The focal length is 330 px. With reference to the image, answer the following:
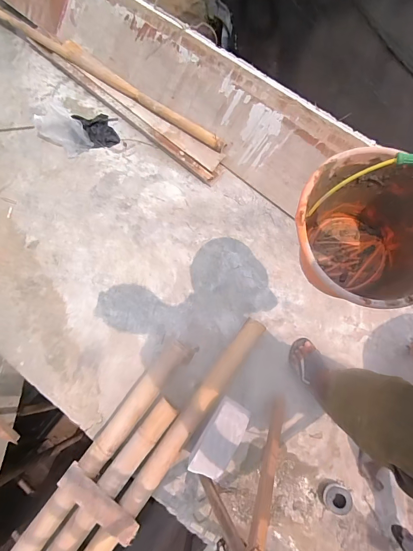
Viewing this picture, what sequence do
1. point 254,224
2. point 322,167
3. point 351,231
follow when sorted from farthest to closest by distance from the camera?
point 254,224 → point 351,231 → point 322,167

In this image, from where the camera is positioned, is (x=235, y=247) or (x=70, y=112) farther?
(x=70, y=112)

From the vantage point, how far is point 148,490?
1.111 metres

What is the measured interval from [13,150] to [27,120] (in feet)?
0.531

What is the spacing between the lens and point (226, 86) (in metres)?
1.472

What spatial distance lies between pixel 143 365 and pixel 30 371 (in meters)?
0.452

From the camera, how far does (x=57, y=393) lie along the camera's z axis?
1.281 metres

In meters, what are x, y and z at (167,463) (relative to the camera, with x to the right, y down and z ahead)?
(-0.135, 0.648, 1.144)

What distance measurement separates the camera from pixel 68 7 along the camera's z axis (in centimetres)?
167.6

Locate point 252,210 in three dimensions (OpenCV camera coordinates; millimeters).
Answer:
(203, -290, 1478)

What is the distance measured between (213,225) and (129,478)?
1.012m

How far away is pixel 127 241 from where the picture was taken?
145.2 cm

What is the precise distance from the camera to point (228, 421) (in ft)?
3.431

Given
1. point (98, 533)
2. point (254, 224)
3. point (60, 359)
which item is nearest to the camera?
point (98, 533)

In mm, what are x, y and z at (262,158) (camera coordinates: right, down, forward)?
(244, -513, 1455)

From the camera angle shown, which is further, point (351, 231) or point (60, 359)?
point (60, 359)

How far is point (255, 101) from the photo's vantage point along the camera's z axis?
1421 millimetres

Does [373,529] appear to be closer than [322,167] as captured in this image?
No

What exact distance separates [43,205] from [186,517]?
1.373 meters

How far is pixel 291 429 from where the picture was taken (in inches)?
48.80

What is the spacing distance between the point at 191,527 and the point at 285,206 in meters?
1.270

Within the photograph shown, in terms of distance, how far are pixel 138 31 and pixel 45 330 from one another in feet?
4.741

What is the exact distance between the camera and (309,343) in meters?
1.298
